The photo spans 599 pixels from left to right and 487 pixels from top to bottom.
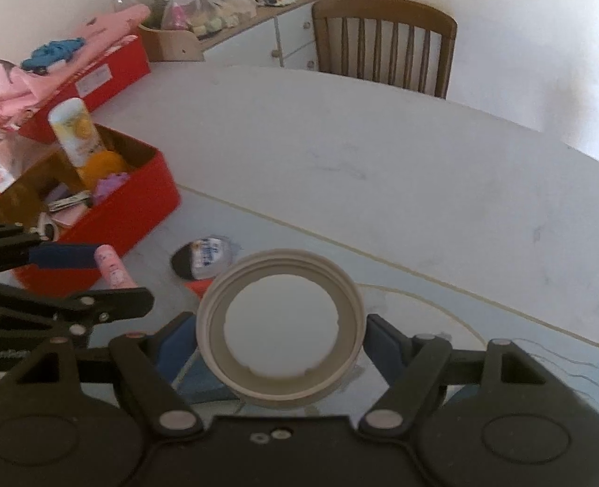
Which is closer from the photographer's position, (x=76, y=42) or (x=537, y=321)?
(x=537, y=321)

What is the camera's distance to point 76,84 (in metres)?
0.495

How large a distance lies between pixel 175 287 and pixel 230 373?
6.83 inches

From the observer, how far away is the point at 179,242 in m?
0.311

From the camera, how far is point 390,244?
28.8 centimetres

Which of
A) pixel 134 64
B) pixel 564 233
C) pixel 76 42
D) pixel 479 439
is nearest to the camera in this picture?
pixel 479 439

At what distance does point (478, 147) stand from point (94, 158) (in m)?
0.433

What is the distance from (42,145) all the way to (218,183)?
1.397ft

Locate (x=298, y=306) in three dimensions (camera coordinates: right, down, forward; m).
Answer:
(0.000, 0.026, 0.143)

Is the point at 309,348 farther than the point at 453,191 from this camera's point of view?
No

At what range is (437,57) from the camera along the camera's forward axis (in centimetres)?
85.4

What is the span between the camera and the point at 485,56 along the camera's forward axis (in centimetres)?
83.9

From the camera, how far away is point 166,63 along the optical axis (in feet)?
2.153

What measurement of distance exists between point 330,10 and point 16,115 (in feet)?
2.956

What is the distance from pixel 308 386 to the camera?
0.406 feet

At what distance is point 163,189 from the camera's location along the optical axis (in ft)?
1.038

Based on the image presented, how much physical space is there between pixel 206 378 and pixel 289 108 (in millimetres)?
359

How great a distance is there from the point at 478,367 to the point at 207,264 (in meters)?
0.229

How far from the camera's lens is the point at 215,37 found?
0.661 meters

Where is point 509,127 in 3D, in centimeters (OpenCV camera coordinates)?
(28.2, -15.1, 38.7)

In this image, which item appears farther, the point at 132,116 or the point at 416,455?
the point at 132,116

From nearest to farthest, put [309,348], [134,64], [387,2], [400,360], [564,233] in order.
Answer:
[400,360] → [309,348] → [564,233] → [134,64] → [387,2]

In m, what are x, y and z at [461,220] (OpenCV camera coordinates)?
(0.150, -0.021, 0.298)
